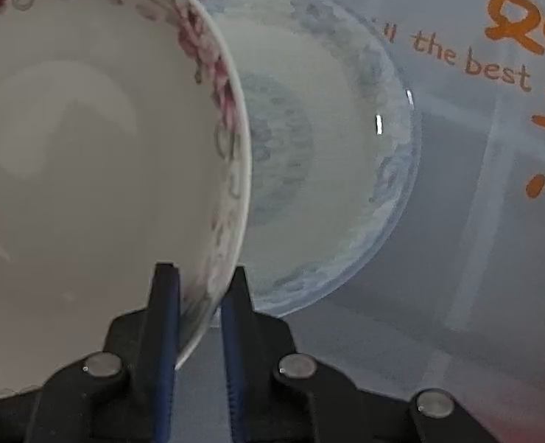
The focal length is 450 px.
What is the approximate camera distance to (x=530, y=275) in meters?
0.191

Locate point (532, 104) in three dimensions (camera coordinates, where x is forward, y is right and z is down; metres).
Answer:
(0.212, 0.146, -0.058)

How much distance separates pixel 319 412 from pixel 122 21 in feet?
0.461

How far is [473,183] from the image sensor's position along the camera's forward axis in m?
0.205

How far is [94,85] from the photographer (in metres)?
0.151

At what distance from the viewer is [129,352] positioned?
86 millimetres

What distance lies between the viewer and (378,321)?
193mm

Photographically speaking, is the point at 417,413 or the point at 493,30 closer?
the point at 417,413

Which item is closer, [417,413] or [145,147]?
[417,413]

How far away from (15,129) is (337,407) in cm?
15.6

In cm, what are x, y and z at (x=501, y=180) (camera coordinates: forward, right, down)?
(20.4, 11.5, -1.7)

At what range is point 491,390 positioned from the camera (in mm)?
180

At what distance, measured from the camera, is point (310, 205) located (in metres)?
0.203

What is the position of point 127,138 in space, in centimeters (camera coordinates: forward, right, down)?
(14.8, -5.0, -2.8)

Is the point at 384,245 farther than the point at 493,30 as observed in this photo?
No

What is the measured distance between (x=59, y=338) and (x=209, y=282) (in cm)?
6.9

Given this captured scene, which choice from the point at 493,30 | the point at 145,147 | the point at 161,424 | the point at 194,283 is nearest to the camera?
the point at 161,424

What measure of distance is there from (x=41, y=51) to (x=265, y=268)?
0.429ft

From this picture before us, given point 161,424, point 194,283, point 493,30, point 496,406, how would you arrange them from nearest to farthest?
point 161,424, point 194,283, point 496,406, point 493,30

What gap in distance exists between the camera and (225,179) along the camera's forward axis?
12.3 cm

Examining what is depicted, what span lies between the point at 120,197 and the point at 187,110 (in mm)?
38

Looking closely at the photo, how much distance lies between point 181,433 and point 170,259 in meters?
0.097

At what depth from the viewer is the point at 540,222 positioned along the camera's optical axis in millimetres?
197
